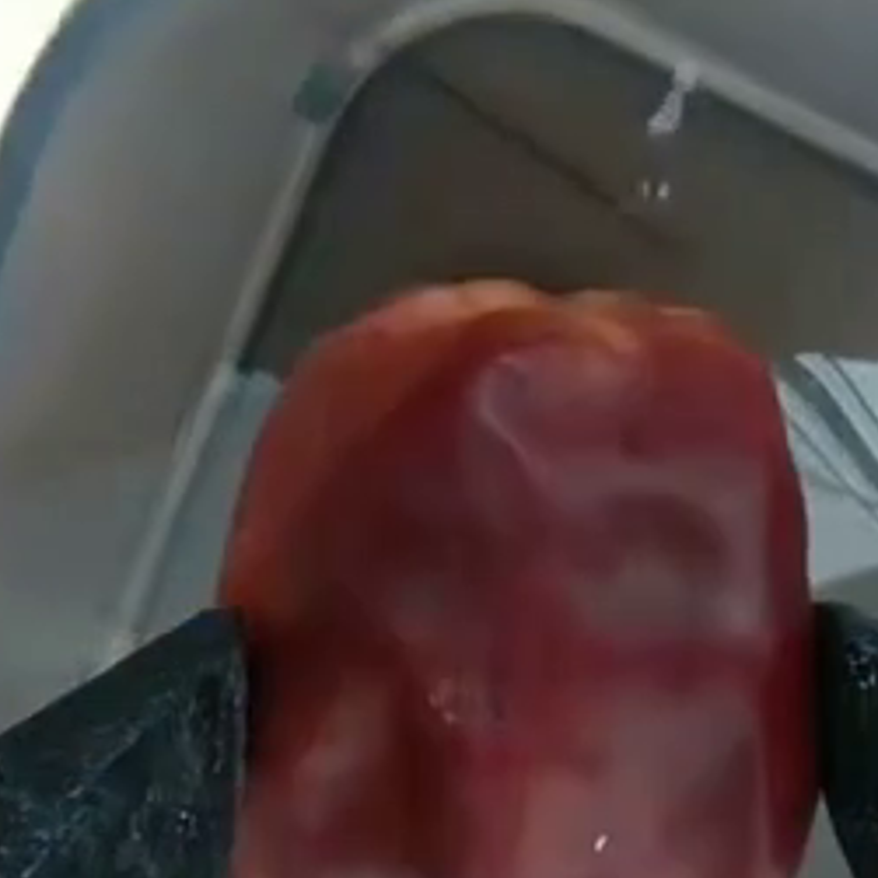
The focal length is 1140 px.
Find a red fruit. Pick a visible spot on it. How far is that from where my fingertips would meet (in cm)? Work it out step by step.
Where the fingertips would meet: pixel (552, 667), depth ~ 10.9 cm
Red fruit: pixel (522, 690), depth ~ 9.4 cm
Forward = object depth - fingertip depth = 9.4 - 10.9 = -1.5 cm
Right of the fingertips ~ -0.4 cm
Down from the fingertips ~ -0.1 cm
Distance = sqrt(forward**2 + right**2 + down**2) = sqrt((-1.5)**2 + (-0.4)**2 + (-0.1)**2) = 1.6 cm
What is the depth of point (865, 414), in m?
0.135
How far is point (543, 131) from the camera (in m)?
0.122
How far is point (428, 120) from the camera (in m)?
0.121
